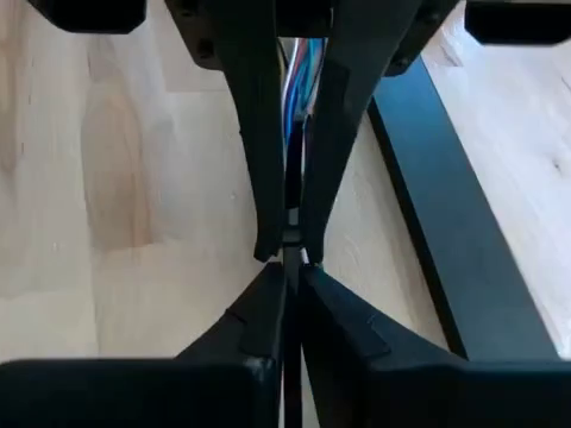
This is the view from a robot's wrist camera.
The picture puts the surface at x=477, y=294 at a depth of 19.7 cm.
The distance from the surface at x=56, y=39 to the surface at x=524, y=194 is 29.0 cm.
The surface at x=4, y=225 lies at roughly 15.4 cm from the camera.
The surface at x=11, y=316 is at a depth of 14.0 cm.
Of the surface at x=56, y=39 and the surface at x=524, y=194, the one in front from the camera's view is the surface at x=56, y=39.
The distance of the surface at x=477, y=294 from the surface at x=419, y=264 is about 3.0 cm.
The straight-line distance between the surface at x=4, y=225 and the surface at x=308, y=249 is 13.5 cm.
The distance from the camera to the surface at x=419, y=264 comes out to 20.2 cm.
